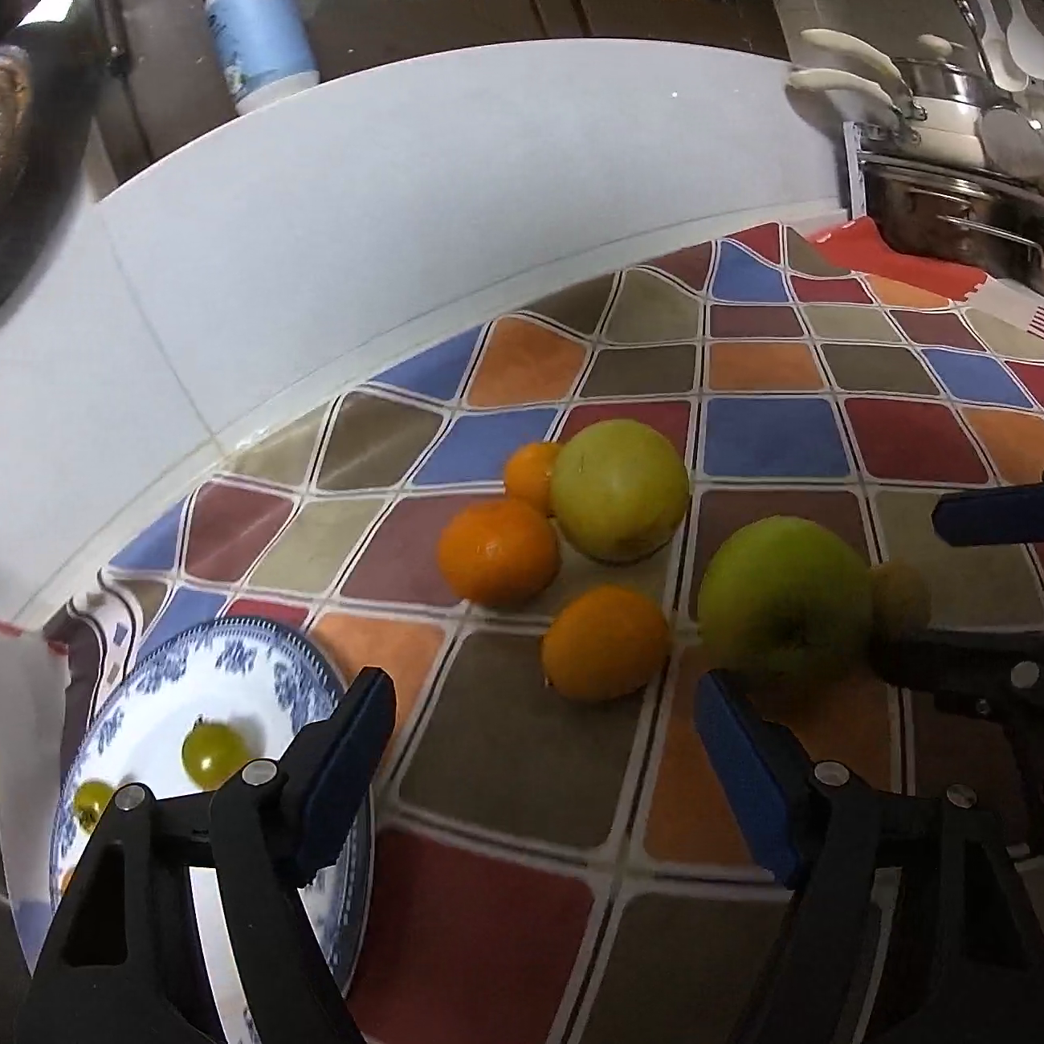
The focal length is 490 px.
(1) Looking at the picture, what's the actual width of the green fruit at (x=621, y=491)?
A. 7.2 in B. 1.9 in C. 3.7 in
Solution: B
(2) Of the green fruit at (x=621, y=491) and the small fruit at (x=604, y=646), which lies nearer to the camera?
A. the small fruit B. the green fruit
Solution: A
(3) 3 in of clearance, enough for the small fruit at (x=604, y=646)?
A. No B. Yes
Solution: B
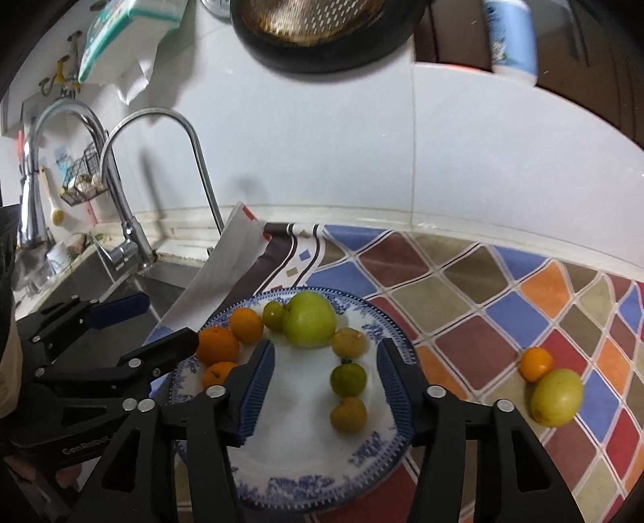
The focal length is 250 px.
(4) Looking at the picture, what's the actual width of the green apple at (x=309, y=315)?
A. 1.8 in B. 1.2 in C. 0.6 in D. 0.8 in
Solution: A
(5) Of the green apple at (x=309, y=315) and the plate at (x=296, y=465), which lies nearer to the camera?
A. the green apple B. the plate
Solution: B
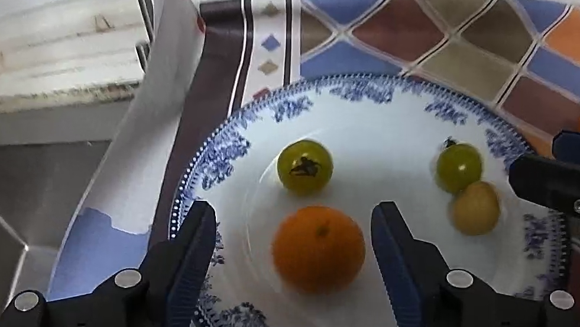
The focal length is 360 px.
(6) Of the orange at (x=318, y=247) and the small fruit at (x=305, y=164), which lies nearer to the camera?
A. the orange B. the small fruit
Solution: A
